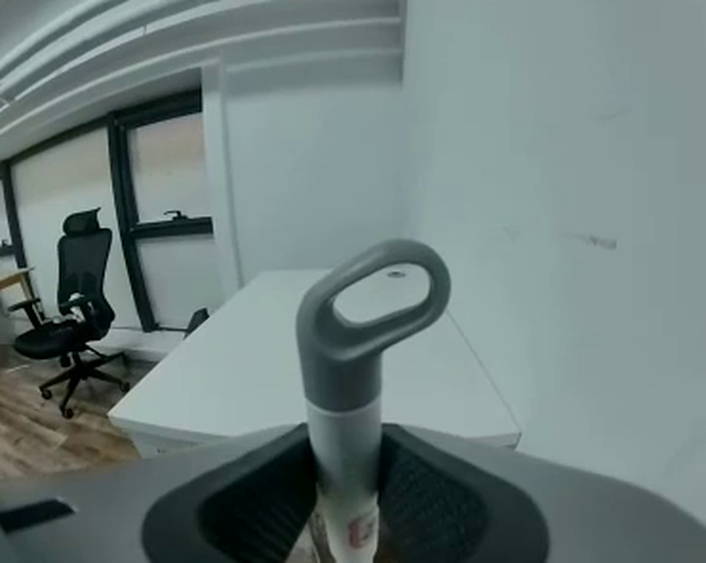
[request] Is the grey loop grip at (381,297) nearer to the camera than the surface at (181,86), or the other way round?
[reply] the grey loop grip at (381,297)
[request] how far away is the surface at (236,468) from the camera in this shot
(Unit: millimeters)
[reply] about 66 millimetres
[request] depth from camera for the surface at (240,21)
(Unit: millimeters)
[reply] about 1162 millimetres
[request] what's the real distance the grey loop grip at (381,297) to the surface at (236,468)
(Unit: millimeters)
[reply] about 751 millimetres
